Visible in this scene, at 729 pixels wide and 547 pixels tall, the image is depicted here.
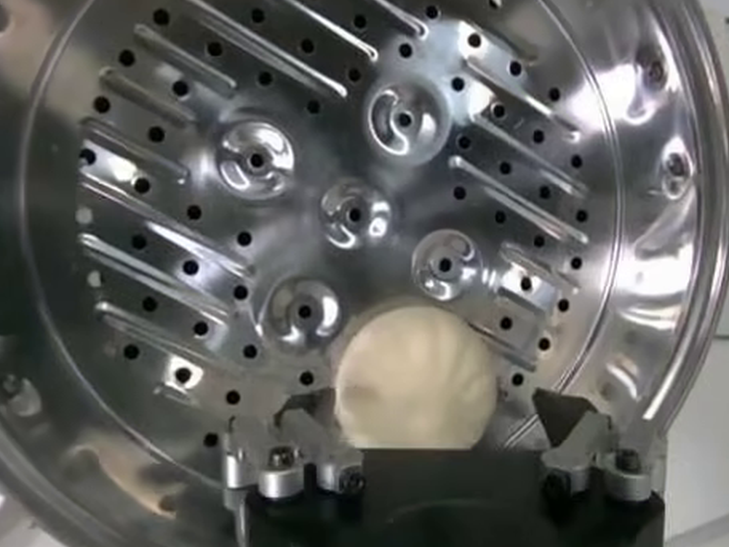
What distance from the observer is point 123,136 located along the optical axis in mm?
251

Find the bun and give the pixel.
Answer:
[414,379]

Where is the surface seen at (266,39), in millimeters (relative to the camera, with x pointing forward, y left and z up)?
(248, 44, 107)

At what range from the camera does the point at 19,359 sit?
240 mm

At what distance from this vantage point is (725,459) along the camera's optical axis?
46.6 centimetres

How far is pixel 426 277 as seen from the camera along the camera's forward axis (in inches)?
10.24

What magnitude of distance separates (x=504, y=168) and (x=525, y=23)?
2.63 inches

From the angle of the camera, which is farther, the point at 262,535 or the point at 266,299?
the point at 266,299

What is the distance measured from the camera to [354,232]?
257mm

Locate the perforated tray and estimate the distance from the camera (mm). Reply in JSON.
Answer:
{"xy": [294, 187], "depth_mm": 253}

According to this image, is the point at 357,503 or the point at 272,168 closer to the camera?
the point at 357,503

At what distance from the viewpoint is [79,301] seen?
25.6cm

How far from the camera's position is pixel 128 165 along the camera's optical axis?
246 mm

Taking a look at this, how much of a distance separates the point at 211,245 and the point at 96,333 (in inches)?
2.70

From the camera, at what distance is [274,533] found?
0.133 metres

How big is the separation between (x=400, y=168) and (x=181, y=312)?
0.127m

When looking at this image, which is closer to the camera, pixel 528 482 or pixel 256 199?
pixel 528 482

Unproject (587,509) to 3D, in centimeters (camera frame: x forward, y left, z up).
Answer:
(13.7, -6.0, -6.4)
